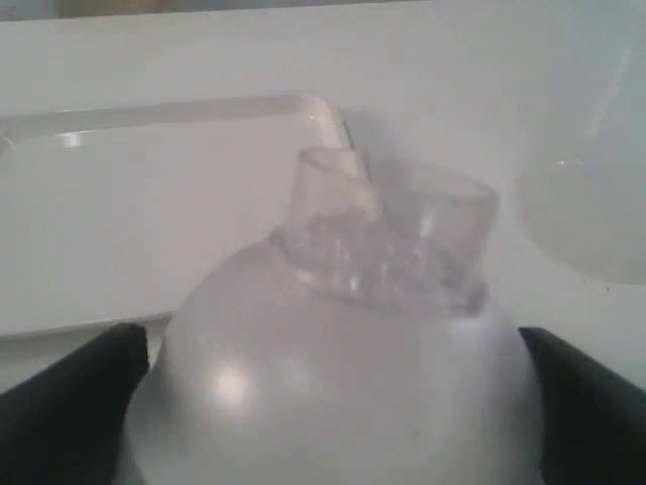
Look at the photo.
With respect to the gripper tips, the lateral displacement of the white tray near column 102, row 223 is 11.7 centimeters to the left.
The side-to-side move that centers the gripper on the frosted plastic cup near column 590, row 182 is 15.3 centimeters to the right.
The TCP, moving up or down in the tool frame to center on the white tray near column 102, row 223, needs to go 2.3 centimeters down.
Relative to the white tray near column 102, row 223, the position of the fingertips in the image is lower.
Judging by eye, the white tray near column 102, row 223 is 26.4 centimeters from the camera.
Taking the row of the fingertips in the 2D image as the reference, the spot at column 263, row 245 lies above it.
